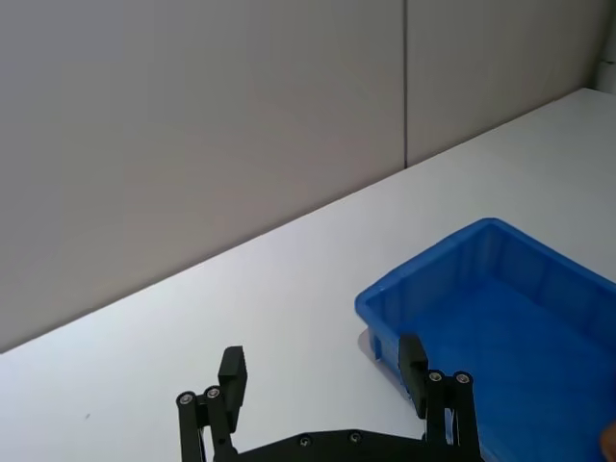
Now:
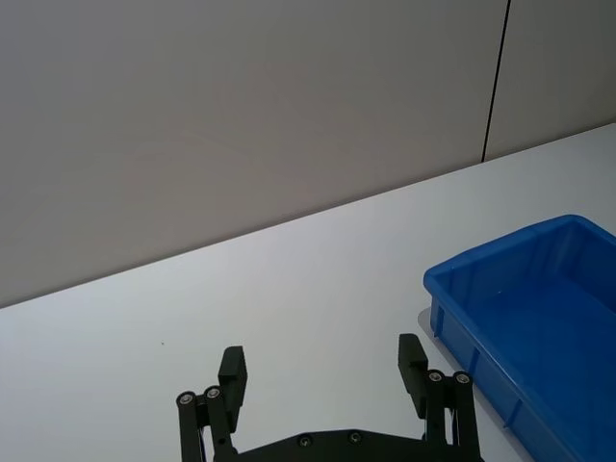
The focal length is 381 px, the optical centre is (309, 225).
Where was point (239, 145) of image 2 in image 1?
[150, 185]
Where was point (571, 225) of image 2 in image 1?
[488, 228]
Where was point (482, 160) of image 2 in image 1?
[405, 165]
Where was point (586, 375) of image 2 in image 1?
[519, 375]
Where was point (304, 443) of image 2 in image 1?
on the gripper
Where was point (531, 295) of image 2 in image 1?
[463, 300]
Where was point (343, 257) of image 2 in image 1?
[277, 287]
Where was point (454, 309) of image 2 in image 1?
[387, 334]
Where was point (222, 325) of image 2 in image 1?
[154, 383]
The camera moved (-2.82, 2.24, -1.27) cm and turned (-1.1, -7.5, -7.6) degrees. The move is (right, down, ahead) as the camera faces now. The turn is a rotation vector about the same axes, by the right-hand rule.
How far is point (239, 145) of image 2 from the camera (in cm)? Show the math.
Same point in image 1: (150, 185)
Lens distortion: small
With the camera's turn undone = (150, 185) rotated by (1.1, 7.5, 7.6) degrees = (212, 163)
Disparity in x = 212 - 239 = -27 px
Pixels from centre = 212 - 309 = -97 px
Depth = (focal length × move right - pixels from centre × move ahead) / disparity = (381 × (-2.82) - (-97) × (-1.27)) / (-27) = (-1074.42 - 123.19) / (-27) = -1197.61 / (-27) = 44.4 cm
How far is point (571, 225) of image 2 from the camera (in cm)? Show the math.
Same point in image 1: (488, 228)
Lens distortion: small
With the camera's turn undone = (488, 228) rotated by (1.1, 7.5, 7.6) degrees = (551, 250)
Disparity in y = 250 - 225 = 25 px
Pixels from centre = 250 - 225 = 25 px
Depth = (focal length × move down - pixels from centre × move ahead) / disparity = (381 × 2.24 - 25 × (-1.27)) / 25 = (853.44 - (-31.75)) / 25 = 885.19 / 25 = 35.4 cm
